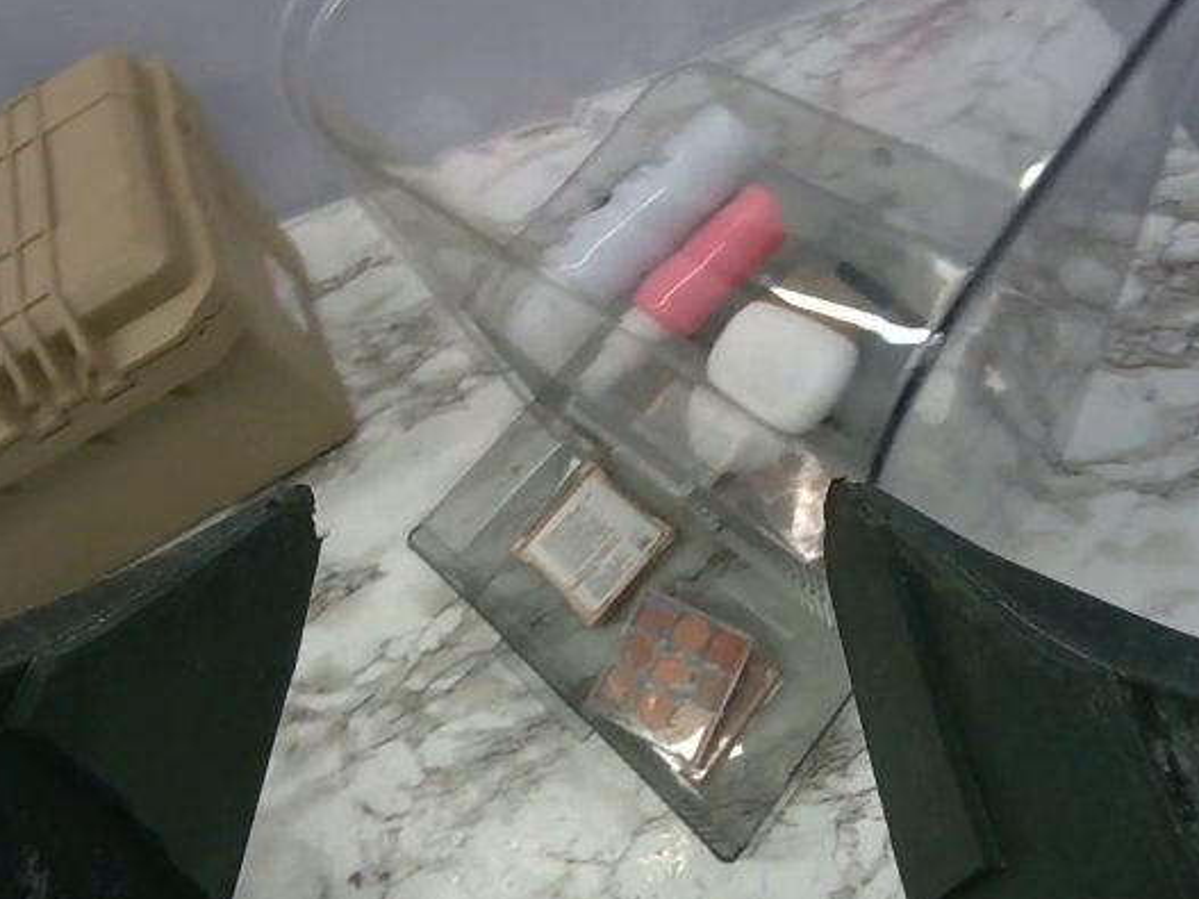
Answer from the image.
Camera directions only: what left/right, up/down and forward/back move takes the white tube near (647, 199) to the pink tube near (708, 258)? In mm, please. Positive means right and down and forward. Answer: [29, 30, -9]
In screen terms, is the pink tube near (708, 258) up or down from the pulled-out grey drawer near (476, 524)? Answer: up
Consider the pink tube near (708, 258). Is the pulled-out grey drawer near (476, 524) to its right or its left in the image? Answer: left
I'm curious, is the pink tube near (708, 258) narrower than 80 millimetres? (Y/N) Answer: Y.
